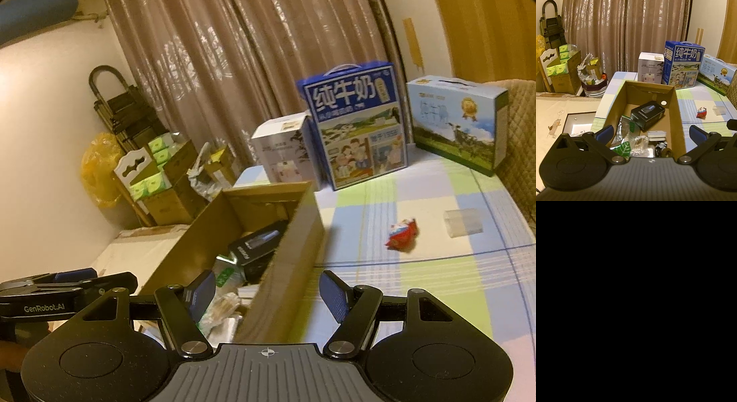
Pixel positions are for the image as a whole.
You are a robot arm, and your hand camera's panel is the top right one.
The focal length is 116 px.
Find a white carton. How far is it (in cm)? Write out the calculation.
Location: (651, 68)
Edges: (637, 66), (662, 69)
Apparent span = sqrt((662 - 637)^2 + (69 - 66)^2) = 25 px
True span: about 13.4 cm
Depth = focal length * true span / apparent span = 116 * 13.4 / 25 = 62.2 cm
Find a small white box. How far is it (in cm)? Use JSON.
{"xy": [656, 134], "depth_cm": 36.3}
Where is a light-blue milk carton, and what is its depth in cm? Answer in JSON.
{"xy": [716, 74], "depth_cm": 69.5}
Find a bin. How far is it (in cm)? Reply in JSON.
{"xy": [594, 86], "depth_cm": 106.7}
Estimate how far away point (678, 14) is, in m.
1.19
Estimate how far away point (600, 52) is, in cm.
150.3
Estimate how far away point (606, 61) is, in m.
1.59
